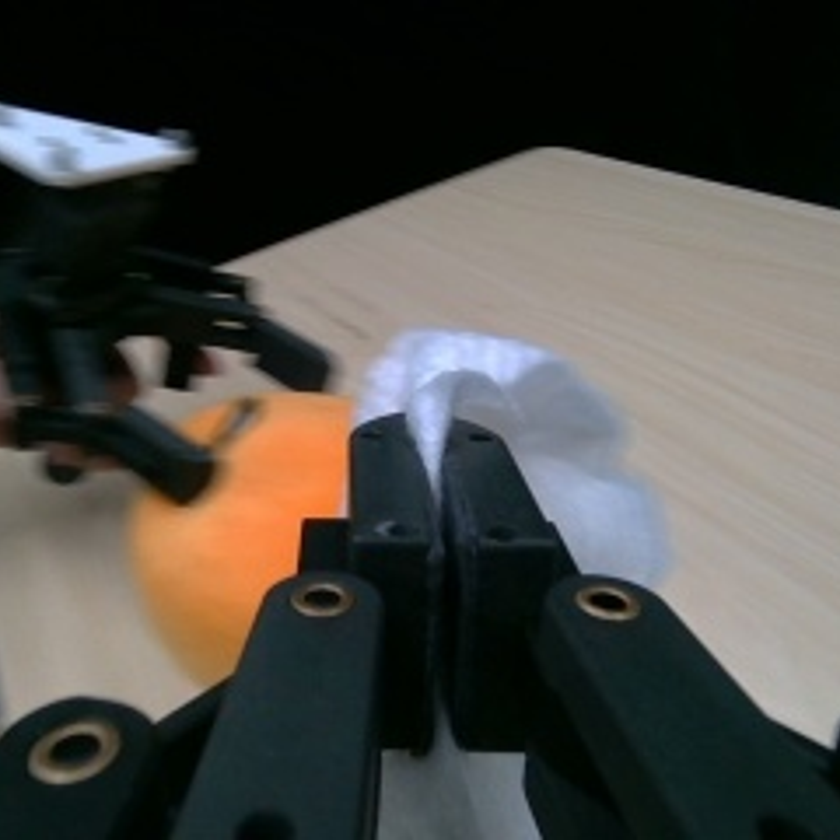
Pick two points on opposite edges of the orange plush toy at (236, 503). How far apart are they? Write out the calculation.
Physical size ≈ 9.4 cm
Edge pixels: (155, 621), (312, 393)
Apparent size = sqrt((312 - 155)^2 + (621 - 393)^2) = 277 px
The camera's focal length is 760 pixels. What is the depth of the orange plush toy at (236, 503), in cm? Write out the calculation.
Depth = focal length * physical size / apparent size = 760 * 9.4 / 277 = 25.8 cm
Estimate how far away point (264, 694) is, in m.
0.059
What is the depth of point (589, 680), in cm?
6.2
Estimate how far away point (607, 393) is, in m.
0.402
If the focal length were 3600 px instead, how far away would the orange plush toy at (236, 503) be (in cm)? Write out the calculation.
Depth = focal length * physical size / apparent size = 3600 * 9.4 / 277 = 122.2 cm
